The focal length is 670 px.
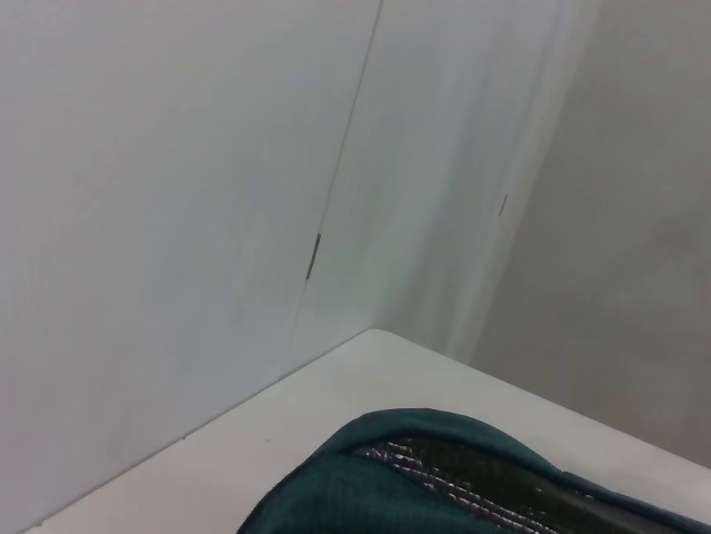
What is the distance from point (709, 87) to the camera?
1.414 meters

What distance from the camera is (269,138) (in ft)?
1.464

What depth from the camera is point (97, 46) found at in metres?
0.293

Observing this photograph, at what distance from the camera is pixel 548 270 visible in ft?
5.320

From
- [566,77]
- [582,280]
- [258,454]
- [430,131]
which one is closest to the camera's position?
[258,454]

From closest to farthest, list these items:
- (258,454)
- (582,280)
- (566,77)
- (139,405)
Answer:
(139,405), (258,454), (566,77), (582,280)

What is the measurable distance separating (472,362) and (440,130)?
1.084m

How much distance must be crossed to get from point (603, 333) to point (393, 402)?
1.082 meters

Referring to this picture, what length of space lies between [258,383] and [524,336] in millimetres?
1207

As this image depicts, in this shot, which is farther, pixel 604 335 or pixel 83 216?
pixel 604 335

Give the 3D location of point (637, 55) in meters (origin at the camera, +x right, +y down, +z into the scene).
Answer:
(0.616, -0.460, 1.458)

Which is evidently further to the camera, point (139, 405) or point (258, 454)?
point (258, 454)

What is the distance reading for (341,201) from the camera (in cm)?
59.2

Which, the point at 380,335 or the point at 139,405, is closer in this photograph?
the point at 139,405

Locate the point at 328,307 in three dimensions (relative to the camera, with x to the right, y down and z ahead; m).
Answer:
(-0.020, 0.037, 0.666)

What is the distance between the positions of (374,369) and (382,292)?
11.6 cm

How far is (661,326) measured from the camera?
1543 mm

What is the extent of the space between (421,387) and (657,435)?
1121 mm

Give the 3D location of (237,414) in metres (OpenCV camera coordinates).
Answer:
(-0.091, 0.118, 0.557)

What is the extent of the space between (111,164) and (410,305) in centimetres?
66.2

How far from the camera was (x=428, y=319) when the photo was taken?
109.2cm

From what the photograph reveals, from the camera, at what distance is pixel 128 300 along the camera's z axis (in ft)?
1.249

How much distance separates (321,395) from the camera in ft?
2.080
